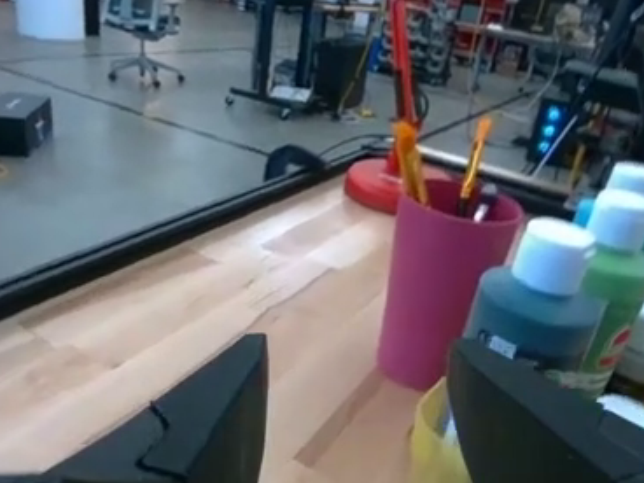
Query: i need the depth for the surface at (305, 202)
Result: 61.1 cm
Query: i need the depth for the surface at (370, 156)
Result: 77.6 cm
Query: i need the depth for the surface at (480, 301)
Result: 23.6 cm
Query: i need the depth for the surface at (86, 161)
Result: 268.0 cm
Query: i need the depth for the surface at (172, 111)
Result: 341.9 cm
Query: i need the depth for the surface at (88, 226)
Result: 210.7 cm
